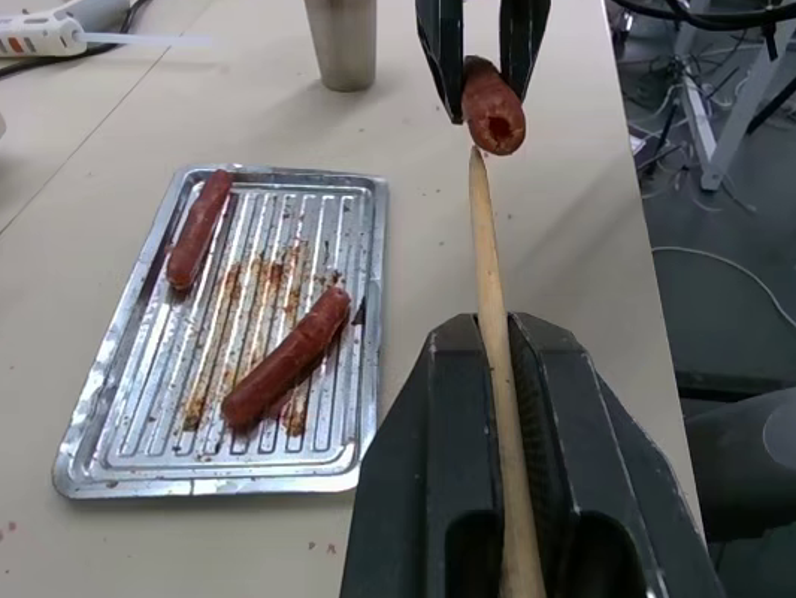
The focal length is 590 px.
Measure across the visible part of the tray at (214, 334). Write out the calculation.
Real span ≈ 14.4 cm
Edge pixels: (106, 330), (381, 342)
Span in the image = √((381 − 106)² + (342 − 330)²) = 275 px
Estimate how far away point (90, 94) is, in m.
0.480
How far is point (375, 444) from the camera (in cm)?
6.8
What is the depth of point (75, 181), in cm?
40.0
